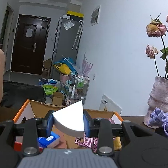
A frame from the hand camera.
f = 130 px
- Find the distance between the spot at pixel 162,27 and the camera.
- 29.1 centimetres.
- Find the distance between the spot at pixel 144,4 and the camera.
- 91.7 centimetres.
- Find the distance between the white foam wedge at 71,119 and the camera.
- 12.6 centimetres.
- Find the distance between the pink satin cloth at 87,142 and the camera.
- 26.2 centimetres.
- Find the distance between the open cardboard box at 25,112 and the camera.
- 35.3 centimetres.
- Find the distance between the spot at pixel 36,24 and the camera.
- 396.3 centimetres.
